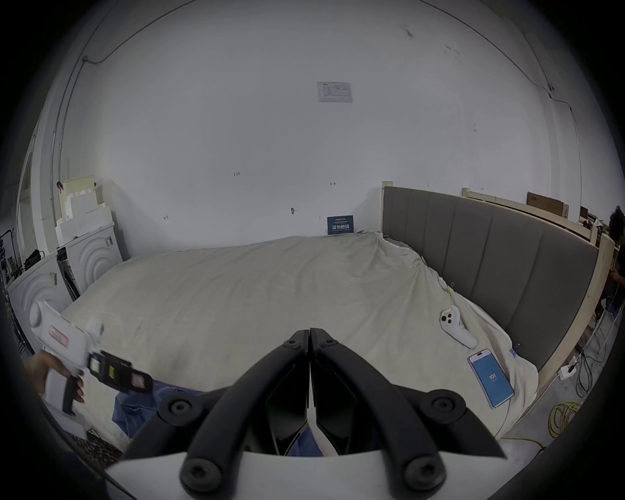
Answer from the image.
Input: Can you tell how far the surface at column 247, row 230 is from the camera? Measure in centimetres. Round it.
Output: 119 centimetres
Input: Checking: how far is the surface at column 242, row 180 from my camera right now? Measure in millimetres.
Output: 1073 millimetres
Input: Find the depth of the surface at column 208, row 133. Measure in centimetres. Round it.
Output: 93 centimetres
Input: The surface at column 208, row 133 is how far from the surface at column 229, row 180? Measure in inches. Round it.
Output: 15 inches
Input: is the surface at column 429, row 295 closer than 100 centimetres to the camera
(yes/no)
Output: yes
